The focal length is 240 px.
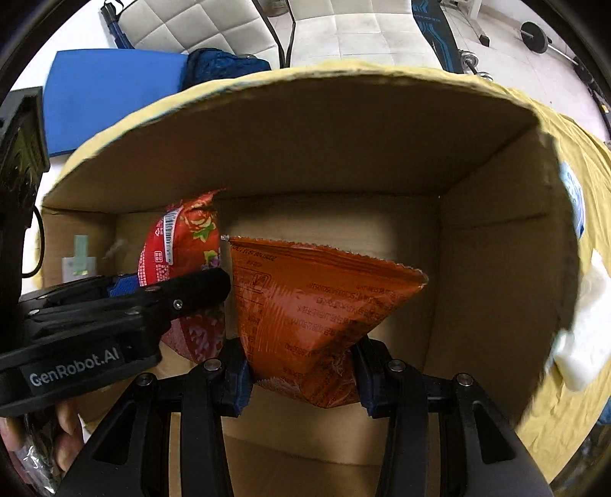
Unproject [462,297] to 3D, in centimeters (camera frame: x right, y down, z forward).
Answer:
(8.3, 1.8, 10.1)

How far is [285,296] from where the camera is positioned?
73 mm

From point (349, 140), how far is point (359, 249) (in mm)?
90

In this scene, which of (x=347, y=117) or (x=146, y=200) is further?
(x=146, y=200)

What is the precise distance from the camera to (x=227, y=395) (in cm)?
6.2

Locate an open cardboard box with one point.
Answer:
(344, 153)

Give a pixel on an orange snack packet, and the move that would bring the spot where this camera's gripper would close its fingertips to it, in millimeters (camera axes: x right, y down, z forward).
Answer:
[306,306], offset (0, -23, -60)

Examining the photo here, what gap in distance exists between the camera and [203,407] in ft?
0.170

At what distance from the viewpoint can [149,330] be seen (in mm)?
71

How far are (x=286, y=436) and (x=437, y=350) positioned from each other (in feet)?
0.521

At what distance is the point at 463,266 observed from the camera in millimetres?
101

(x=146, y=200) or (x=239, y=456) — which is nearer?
(x=146, y=200)

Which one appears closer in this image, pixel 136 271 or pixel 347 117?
pixel 347 117

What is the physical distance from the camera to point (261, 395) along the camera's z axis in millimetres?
181

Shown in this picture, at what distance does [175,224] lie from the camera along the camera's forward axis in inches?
4.39

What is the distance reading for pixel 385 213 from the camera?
0.147 metres

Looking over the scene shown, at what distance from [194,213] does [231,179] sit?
29 mm

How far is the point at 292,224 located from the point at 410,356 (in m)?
0.128

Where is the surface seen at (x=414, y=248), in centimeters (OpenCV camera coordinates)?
(7.3, -0.9, 14.3)
